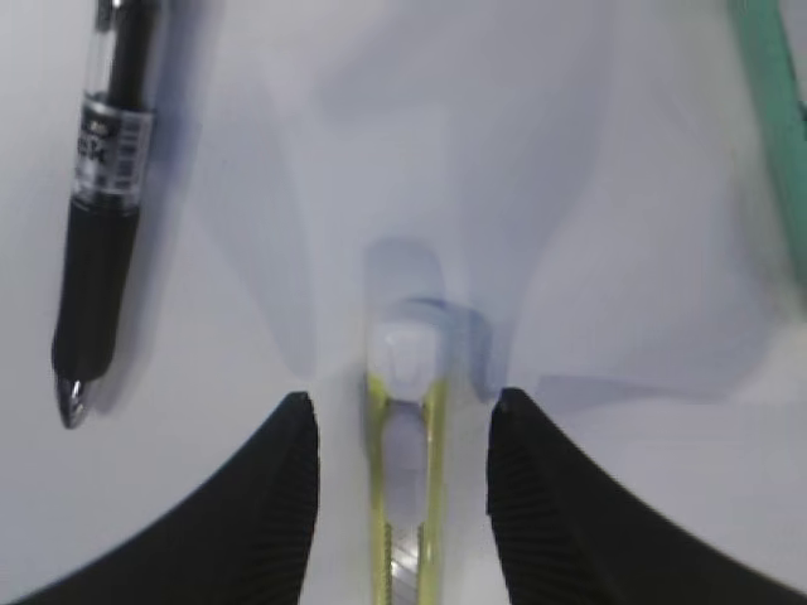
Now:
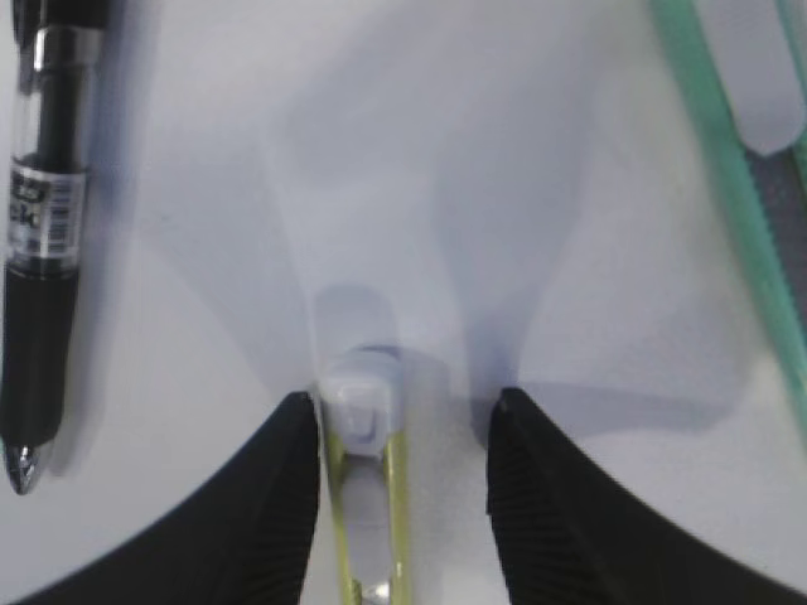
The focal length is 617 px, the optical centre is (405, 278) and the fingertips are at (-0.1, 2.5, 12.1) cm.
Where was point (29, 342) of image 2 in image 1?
[88, 276]
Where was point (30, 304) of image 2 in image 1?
[92, 239]
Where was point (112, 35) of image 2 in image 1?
out of view
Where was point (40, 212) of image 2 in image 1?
[109, 148]
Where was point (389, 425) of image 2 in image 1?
[432, 372]
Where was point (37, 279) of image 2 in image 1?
[100, 214]
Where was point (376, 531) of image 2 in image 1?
[412, 478]
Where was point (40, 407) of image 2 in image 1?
[93, 343]
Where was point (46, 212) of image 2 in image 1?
[114, 149]
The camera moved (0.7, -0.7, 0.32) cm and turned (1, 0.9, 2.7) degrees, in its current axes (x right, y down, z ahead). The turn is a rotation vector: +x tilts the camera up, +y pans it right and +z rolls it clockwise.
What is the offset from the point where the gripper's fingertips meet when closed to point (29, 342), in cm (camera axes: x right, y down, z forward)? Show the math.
Same point in image 1: (88, 276)
Lens distortion: small
With the camera's turn undone = (88, 276) rotated by (-1, -0.9, -2.7) degrees = (76, 302)
Parallax in x = 76 - 29 = 47 px
Pixels from centre = 76 - 405 = -329 px
Depth = (focal length * move right - pixels from centre * move ahead) / parallax = (617 * 0.7 - (-329) * 0.32) / 47 = (431.9 - (-105.28)) / 47 = 537.18 / 47 = 11.4 cm
Right of the camera = (x - centre x) * depth / focal length = (29 - 405) * 11.4 / 617 = -6.9 cm
Down from the camera = (y - centre y) * depth / focal length = (342 - 278) * 11.4 / 617 = 1.2 cm
From the fingertips = (right, down, depth) - fingertips = (-6.9, 1.2, 11.4) - (-0.1, 2.5, 12.1) = (-6.8, -1.3, -0.7) cm
Would closing now pinch that exact spot? no
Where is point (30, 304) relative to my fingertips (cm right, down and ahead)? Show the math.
Same point in image 1: (92, 239)
Lens distortion: small
With the camera's turn undone = (92, 239) rotated by (-1, -0.9, -2.7) degrees = (79, 265)
Parallax in x = 79 - 30 = 49 px
Pixels from centre = 79 - 405 = -326 px
Depth = (focal length * move right - pixels from centre * move ahead) / parallax = (617 * 0.7 - (-326) * 0.32) / 49 = (431.9 - (-104.32)) / 49 = 536.22 / 49 = 10.9 cm
Right of the camera = (x - centre x) * depth / focal length = (30 - 405) * 10.9 / 617 = -6.6 cm
Down from the camera = (y - centre y) * depth / focal length = (304 - 278) * 10.9 / 617 = 0.5 cm
From the fingertips = (right, down, depth) - fingertips = (-6.6, 0.5, 10.9) - (-0.1, 2.5, 12.1) = (-6.5, -2.0, -1.2) cm
Would closing now pinch that exact spot? no
